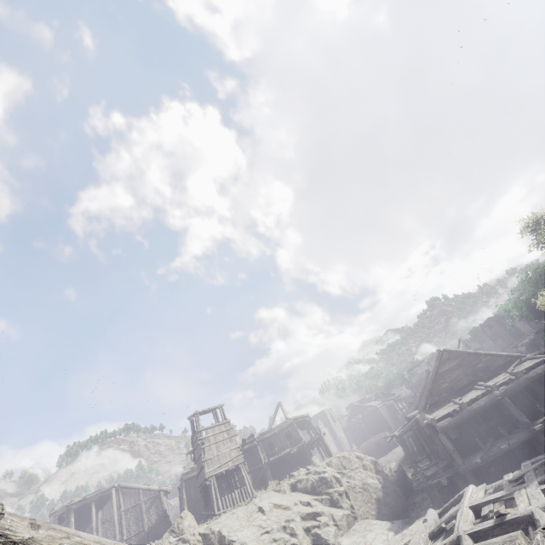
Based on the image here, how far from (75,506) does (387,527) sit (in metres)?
36.9

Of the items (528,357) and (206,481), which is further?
(206,481)

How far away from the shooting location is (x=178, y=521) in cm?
1966

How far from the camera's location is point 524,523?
7719 millimetres

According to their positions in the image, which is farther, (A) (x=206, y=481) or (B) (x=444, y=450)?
(A) (x=206, y=481)

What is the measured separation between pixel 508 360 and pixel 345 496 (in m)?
15.7

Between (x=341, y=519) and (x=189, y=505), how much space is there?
20539 millimetres

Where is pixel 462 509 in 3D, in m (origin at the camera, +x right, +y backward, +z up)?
(6.98, -10.00, -8.70)

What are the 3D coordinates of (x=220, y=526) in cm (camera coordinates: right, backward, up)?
(-290, -1536, -1433)

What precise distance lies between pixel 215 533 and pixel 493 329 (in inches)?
2438

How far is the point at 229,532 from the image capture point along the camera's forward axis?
14.8 metres

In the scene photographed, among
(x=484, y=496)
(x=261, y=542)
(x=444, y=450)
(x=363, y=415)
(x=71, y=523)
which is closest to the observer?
(x=484, y=496)

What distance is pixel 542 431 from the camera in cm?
1578

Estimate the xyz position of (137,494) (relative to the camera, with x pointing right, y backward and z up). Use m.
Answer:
(-17.86, -36.06, -29.36)

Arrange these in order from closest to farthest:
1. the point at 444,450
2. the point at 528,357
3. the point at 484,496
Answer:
the point at 484,496 → the point at 444,450 → the point at 528,357

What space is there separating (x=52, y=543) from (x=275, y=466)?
32998mm

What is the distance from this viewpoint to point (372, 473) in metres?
23.1

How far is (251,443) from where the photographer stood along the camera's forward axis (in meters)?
31.3

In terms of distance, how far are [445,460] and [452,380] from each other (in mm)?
5580

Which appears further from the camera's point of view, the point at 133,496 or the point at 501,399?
the point at 133,496

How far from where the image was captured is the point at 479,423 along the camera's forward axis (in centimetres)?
1864

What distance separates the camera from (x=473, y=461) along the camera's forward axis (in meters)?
15.9

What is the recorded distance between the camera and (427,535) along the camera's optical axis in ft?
35.0
